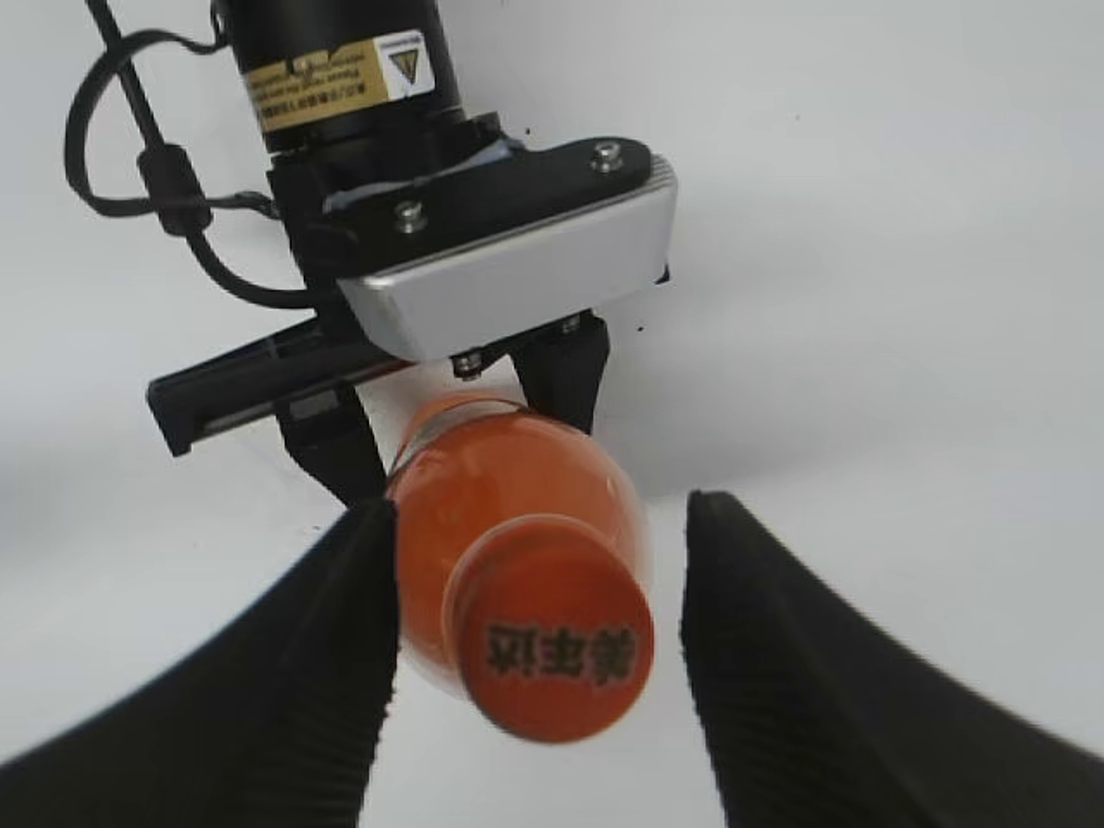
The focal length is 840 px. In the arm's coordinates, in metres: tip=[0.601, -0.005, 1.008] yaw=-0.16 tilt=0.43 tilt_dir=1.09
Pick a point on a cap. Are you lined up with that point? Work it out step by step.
Cap: pixel (549, 637)
Where the gripper would land: (548, 562)
Error right in the image ≈ -0.001 m
Error up in the image ≈ -0.009 m
Image right, in the arm's axes = (cos(yaw), sin(yaw)) = (cos(-0.16), sin(-0.16)) = (0.987, -0.159)
Image up, in the arm's axes = (-sin(yaw), cos(yaw)) = (0.159, 0.987)
Move = error right × image right + error up × image up = -0.001 × (0.987, -0.159) + (-0.009) × (0.159, 0.987) = (-0.002, -0.009) m
Target = tip + move = (0.601, -0.005) + (-0.002, -0.009) = (0.599, -0.014) m
Distance to move = √((-0.002)² + (-0.009)²) = 0.009 m
Lined up (within 0.02 m)? 0.009 < 0.02, so yes
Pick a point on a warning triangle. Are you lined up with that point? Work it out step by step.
Warning triangle: pixel (406, 66)
Where the gripper would land: (548, 562)
Error right in the image ≈ -0.019 m
Error up in the image ≈ 0.104 m
Image right, in the arm's axes = (cos(yaw), sin(yaw)) = (cos(-0.16), sin(-0.16)) = (0.987, -0.159)
Image up, in the arm's axes = (-sin(yaw), cos(yaw)) = (0.159, 0.987)
Move = error right × image right + error up × image up = -0.019 × (0.987, -0.159) + 0.104 × (0.159, 0.987) = (-0.002, 0.106) m
Target = tip + move = (0.601, -0.005) + (-0.002, 0.106) = (0.599, 0.101) m
Distance to move = √((-0.002)² + 0.106²) = 0.106 m
Lined up (within 0.02 m)? 0.106 ≥ 0.02, so no
